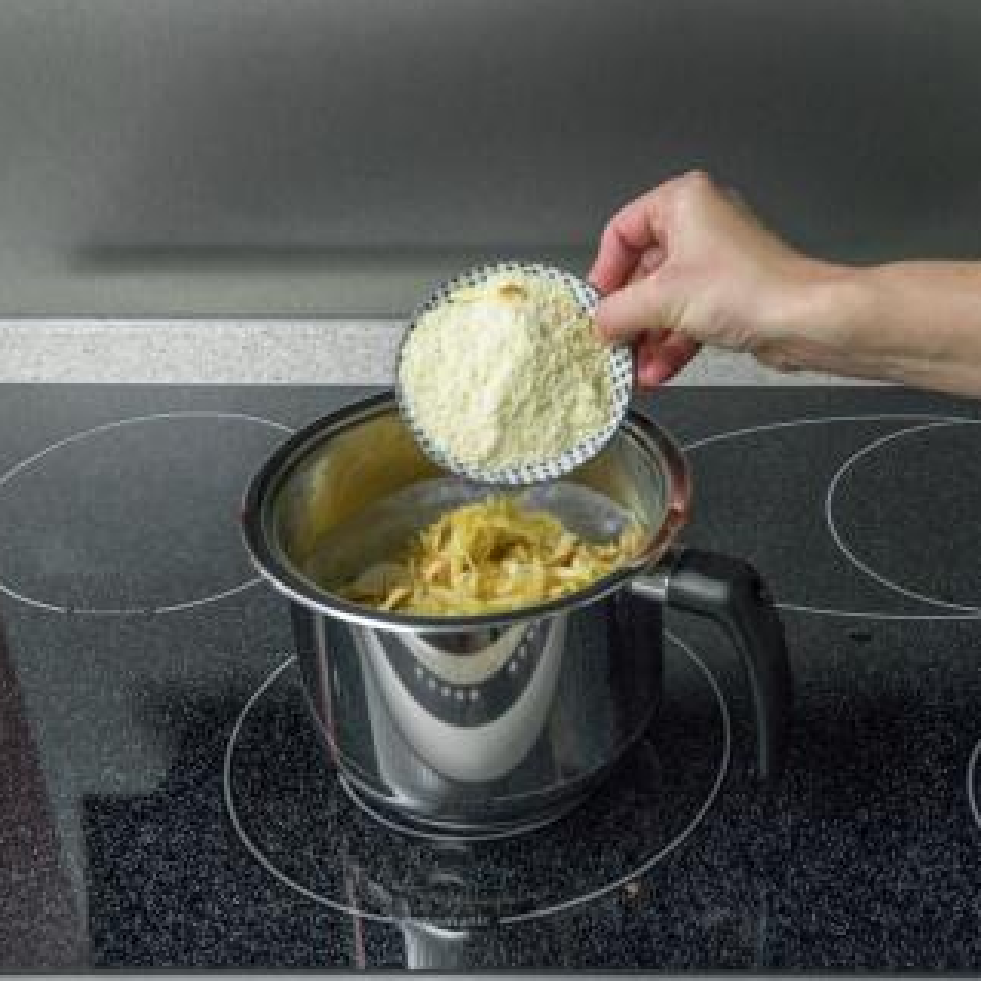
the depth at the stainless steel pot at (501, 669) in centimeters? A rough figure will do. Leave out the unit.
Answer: 95
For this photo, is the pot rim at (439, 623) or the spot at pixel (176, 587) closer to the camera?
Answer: pot rim at (439, 623)
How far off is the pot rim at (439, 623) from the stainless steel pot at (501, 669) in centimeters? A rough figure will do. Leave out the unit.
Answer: 4
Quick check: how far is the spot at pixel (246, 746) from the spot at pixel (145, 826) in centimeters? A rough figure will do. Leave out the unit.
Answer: 6
